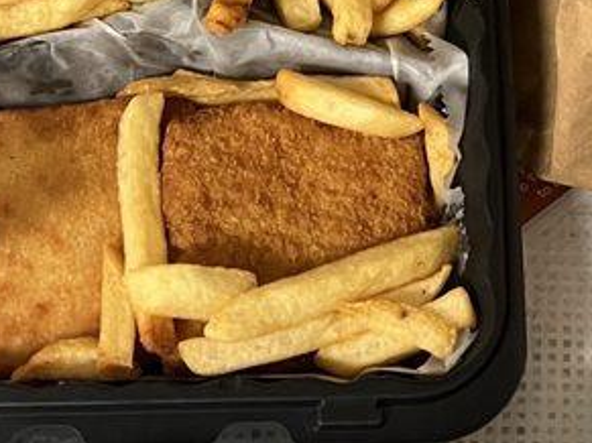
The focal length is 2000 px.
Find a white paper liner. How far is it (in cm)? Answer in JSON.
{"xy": [74, 55], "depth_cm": 68.3}
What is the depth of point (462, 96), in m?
0.669
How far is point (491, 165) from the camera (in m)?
0.647
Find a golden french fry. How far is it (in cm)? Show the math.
Location: (143, 208)
Opposite edges: (137, 96), (163, 360)
Apparent size = √((163 − 137)² + (360 − 96)²) = 265 px
True size ≈ 8.4 cm
Depth = focal length × true size ÷ apparent size = 2000 × 8.4 ÷ 265 = 63.4 cm
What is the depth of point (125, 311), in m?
0.624
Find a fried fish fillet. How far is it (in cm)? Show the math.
Location: (37, 230)
Opposite edges: (5, 376), (66, 106)
Apparent size = √((66 − 5)² + (376 − 106)²) = 277 px
True size ≈ 9.0 cm
Depth = focal length × true size ÷ apparent size = 2000 × 9.0 ÷ 277 = 65.0 cm
